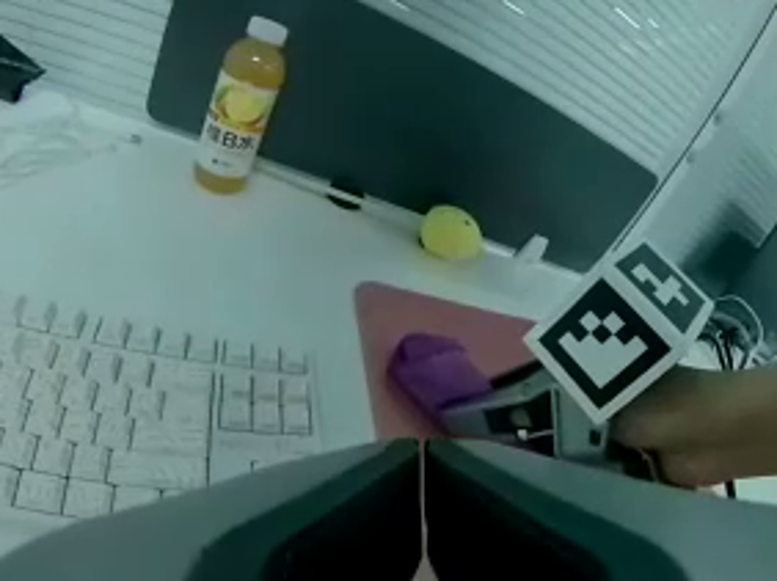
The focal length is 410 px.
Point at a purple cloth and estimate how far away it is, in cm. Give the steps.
Pixel: (433, 370)
Edge pixels: (406, 394), (463, 351)
Span in pixels = sqrt((463 - 406)^2 + (394 - 351)^2) = 71 px
Actual span: about 5.8 cm
Distance = focal length * actual span / span in pixels = 410 * 5.8 / 71 = 33.5 cm
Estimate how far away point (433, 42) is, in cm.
49.3
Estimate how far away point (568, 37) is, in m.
0.56
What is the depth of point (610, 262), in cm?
20.7
